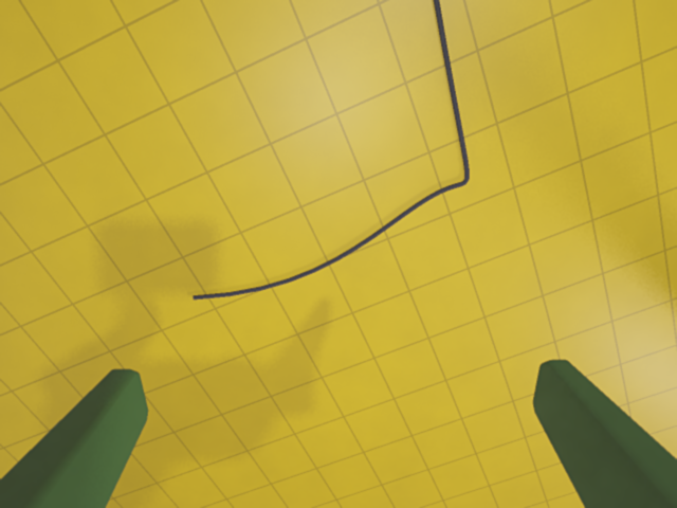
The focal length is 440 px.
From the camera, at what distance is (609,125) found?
1.028 ft

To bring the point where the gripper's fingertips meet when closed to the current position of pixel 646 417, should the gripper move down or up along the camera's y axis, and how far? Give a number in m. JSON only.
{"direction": "down", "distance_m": 0.125}

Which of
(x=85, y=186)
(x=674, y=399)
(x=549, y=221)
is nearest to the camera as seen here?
(x=85, y=186)

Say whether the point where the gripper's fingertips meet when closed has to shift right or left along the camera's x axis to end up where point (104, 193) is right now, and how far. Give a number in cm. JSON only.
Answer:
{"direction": "left", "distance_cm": 17.1}

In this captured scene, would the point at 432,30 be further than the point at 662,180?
No

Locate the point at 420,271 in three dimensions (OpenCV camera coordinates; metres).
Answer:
(0.066, 0.014, 0.355)

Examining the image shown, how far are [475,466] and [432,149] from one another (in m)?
0.33

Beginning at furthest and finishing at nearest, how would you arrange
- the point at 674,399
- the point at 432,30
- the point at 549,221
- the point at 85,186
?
the point at 674,399, the point at 549,221, the point at 85,186, the point at 432,30

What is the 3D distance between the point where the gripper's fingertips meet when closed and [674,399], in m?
0.46

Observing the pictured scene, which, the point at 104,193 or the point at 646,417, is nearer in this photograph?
the point at 104,193

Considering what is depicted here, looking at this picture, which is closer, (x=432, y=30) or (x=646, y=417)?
(x=432, y=30)

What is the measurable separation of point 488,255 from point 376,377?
0.481 ft

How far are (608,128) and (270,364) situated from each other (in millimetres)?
323

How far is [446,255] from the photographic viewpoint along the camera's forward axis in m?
0.35

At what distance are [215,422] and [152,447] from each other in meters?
0.07

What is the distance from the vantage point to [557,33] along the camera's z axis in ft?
0.94

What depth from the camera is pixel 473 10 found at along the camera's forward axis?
0.28 metres

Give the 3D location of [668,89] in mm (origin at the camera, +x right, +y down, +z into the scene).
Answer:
(229, -114, 305)

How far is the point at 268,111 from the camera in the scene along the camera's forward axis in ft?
0.99

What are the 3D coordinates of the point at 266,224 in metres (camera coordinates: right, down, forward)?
(-0.055, -0.022, 0.333)

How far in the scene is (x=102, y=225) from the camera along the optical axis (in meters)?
0.33

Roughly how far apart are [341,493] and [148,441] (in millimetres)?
200

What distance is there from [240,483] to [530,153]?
1.332 ft

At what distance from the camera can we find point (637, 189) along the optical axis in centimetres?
33.4

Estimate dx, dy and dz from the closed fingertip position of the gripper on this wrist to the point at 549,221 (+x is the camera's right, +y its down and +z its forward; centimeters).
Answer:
(16.4, -6.0, 22.7)

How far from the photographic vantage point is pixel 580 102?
0.31m

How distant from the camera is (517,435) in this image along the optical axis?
432 mm
